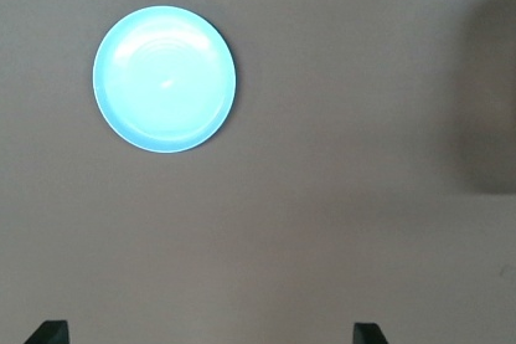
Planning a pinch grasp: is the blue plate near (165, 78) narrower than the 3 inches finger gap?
No.
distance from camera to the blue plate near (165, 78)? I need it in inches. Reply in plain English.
The range from the camera to the blue plate near (165, 78) is 24.7 inches.
